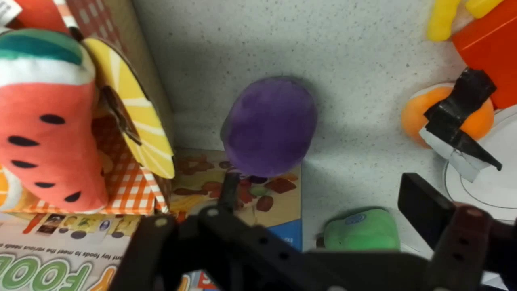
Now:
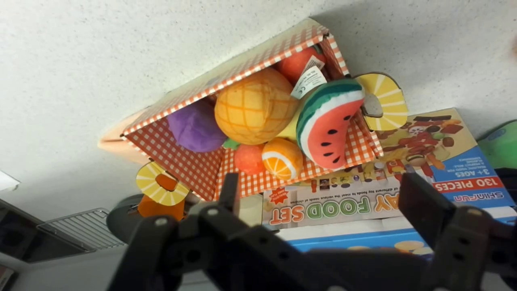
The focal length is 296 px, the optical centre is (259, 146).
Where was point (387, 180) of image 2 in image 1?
hidden
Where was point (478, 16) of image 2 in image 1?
[365, 39]
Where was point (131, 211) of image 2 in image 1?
out of view
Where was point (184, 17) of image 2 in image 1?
out of view
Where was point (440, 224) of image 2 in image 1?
on the gripper
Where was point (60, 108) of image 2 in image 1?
out of view
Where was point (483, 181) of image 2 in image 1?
out of view
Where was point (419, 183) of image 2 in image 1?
on the gripper
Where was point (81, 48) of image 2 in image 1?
out of view
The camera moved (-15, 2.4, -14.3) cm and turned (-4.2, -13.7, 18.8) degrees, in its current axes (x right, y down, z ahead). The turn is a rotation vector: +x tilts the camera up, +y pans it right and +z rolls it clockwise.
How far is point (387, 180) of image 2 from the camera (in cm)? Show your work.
Same point in image 1: hidden, so can't triangulate
Estimated depth ≈ 36.9 cm
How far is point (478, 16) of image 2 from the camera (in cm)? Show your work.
Same point in image 1: (365, 39)
Lens distortion: small
Without the rotation = (365, 39) rotated by (4.2, 13.7, -18.8) degrees = (406, -45)
Disparity in x = 406 − 478 = -72 px
Pixels from centre = 406 − 259 = 147 px
Depth = (focal length × move right − pixels from centre × move ahead) ÷ disparity = (296 × (-15) − 147 × (-14.3)) ÷ (-72) = (-4440 − (-2102.1)) ÷ (-72) = -2337.9 ÷ (-72) = 32.5 cm
